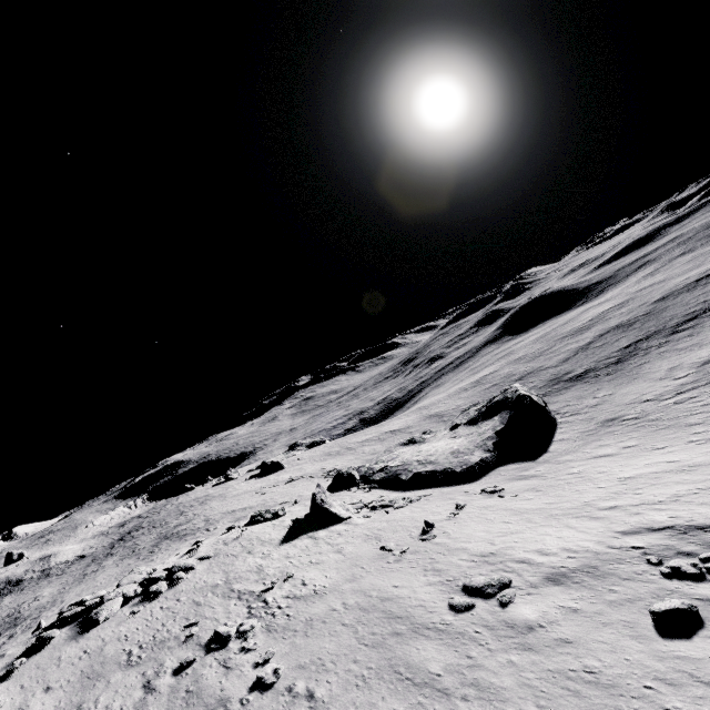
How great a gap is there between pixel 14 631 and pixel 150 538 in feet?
51.1

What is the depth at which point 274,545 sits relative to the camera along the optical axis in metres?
25.1

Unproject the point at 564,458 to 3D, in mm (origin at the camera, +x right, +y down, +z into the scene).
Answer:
(18077, 8967, 30688)

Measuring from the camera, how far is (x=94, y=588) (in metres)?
35.7

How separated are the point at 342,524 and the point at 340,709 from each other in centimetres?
1593

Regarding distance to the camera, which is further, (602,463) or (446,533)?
(602,463)

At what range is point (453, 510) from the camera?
1006 inches

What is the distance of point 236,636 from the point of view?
53.2 feet

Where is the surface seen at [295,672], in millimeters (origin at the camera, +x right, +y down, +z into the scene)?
(-2218, 11877, 13266)

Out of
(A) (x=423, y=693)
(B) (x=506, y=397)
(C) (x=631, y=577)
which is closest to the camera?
(A) (x=423, y=693)

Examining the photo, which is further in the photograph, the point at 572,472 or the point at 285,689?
the point at 572,472

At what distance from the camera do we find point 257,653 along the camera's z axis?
14.8m

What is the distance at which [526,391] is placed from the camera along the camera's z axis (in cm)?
4753

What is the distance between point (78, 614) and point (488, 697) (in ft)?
80.8

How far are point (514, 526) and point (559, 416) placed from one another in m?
30.3

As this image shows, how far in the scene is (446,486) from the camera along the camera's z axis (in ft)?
110

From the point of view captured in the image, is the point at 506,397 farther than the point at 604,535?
Yes

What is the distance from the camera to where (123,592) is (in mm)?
21062

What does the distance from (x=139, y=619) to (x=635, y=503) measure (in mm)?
27104

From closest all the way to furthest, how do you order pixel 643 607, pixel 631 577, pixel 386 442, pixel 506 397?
pixel 643 607
pixel 631 577
pixel 506 397
pixel 386 442

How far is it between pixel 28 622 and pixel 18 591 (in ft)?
115

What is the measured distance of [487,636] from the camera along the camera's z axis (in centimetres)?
1263

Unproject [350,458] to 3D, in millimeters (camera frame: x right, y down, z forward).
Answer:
(-874, 18152, 62125)
